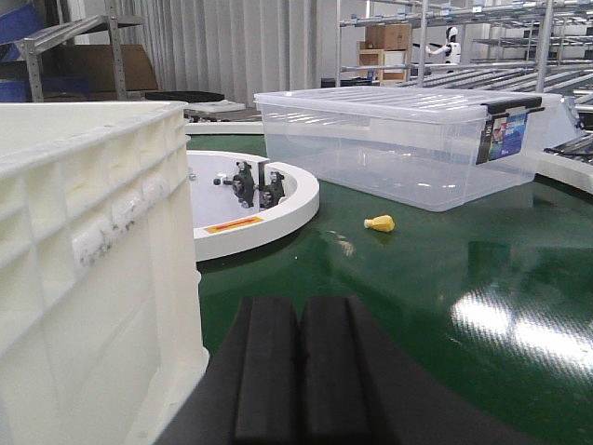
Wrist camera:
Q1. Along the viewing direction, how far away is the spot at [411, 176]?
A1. 78.9 centimetres

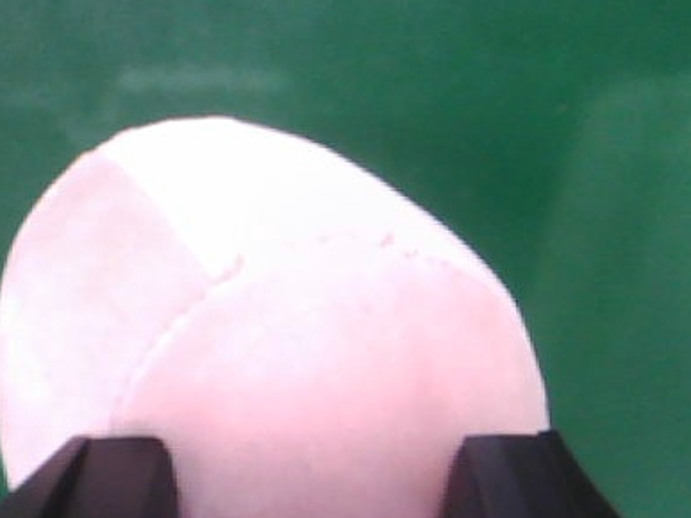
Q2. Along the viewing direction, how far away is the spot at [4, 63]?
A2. 17.9 centimetres

